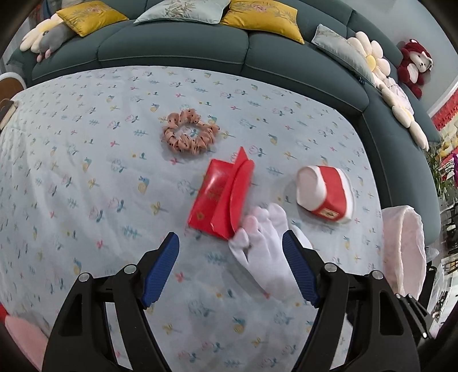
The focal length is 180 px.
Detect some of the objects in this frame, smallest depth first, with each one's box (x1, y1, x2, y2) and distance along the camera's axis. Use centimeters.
1. red envelope: [188, 147, 254, 240], 16.3 cm
2. white glove: [229, 203, 300, 300], 16.7 cm
3. red and white container: [296, 166, 355, 223], 18.8 cm
4. brown hair scrunchie: [163, 108, 220, 155], 21.6 cm

